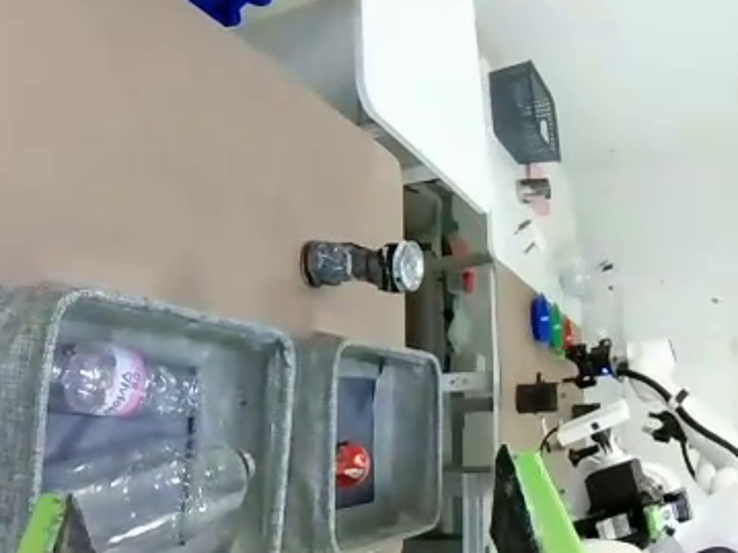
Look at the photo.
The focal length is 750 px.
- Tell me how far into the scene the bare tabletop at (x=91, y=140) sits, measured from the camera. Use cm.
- Roughly 57.6 cm
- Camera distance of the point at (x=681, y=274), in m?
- Roughly 3.218 m
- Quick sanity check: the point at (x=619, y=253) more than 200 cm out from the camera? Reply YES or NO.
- YES
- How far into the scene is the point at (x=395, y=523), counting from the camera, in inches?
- Roughly 36.2 in
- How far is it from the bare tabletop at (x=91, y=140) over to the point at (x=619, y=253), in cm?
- Roughly 312.8 cm
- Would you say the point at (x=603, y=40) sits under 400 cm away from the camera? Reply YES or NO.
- YES
